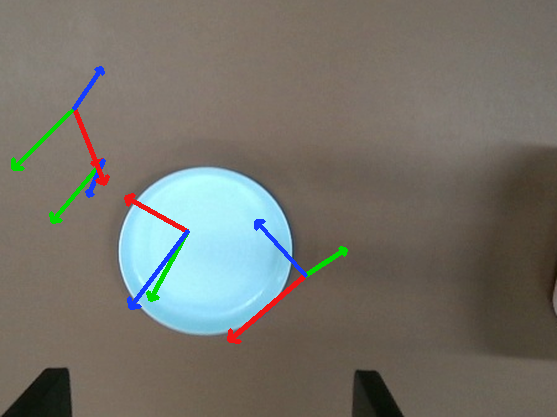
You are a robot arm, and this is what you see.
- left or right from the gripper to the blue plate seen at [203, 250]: left
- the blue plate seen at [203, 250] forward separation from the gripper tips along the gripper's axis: 0.365 metres
